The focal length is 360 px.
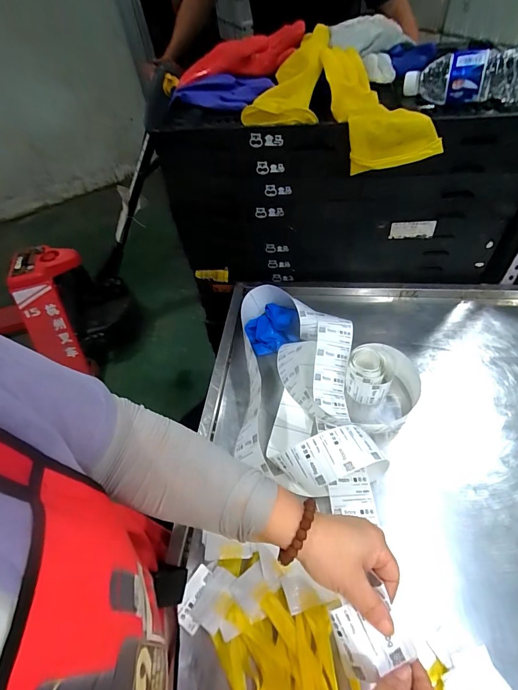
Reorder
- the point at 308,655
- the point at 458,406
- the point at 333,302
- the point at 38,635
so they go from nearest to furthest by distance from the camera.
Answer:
the point at 38,635 < the point at 308,655 < the point at 458,406 < the point at 333,302

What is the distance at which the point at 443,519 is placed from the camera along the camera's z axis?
1.601 feet

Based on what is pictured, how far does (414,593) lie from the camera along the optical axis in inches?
17.29

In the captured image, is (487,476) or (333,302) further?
(333,302)

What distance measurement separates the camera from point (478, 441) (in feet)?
1.812

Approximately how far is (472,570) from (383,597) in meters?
0.198

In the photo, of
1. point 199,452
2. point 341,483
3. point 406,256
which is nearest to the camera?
point 199,452

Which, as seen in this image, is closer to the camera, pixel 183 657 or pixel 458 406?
pixel 183 657

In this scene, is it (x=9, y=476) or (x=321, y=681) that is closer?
(x=9, y=476)

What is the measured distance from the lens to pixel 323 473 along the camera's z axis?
464 mm

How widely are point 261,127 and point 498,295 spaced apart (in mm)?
555

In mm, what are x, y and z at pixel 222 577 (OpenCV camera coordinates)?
(-46, 291, 449)

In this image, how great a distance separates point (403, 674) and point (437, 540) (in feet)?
0.684

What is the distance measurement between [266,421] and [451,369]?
33.8 centimetres

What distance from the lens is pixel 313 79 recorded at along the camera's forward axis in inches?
22.69

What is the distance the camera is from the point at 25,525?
0.192 metres

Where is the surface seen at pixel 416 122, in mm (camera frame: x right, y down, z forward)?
(226, -320, 518)

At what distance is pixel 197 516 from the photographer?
0.342 metres

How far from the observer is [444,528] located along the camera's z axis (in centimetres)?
48.1

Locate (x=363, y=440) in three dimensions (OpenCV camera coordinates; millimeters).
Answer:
(142, 130, 488)

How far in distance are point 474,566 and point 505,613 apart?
0.050 metres

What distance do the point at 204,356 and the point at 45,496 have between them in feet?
5.096

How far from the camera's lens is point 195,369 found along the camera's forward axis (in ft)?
5.745
